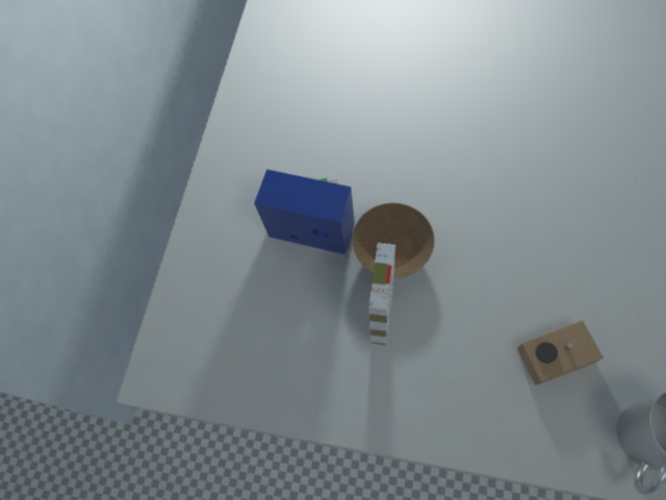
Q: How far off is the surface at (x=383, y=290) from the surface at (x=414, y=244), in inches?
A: 8.5
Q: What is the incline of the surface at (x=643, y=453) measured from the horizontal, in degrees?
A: 89
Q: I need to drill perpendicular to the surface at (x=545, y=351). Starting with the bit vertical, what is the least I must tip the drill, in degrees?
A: 0
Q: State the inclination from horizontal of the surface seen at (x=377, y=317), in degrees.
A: 90
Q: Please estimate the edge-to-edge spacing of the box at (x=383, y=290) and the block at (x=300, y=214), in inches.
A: 3.0
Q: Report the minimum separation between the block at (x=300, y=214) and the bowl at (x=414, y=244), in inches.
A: 0.3
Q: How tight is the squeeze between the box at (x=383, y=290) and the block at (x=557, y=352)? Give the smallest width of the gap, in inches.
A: 7.1
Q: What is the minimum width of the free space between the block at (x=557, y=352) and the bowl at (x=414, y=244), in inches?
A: 6.6
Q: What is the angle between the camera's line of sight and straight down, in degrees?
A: 23
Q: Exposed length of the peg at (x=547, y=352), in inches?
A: 0.3
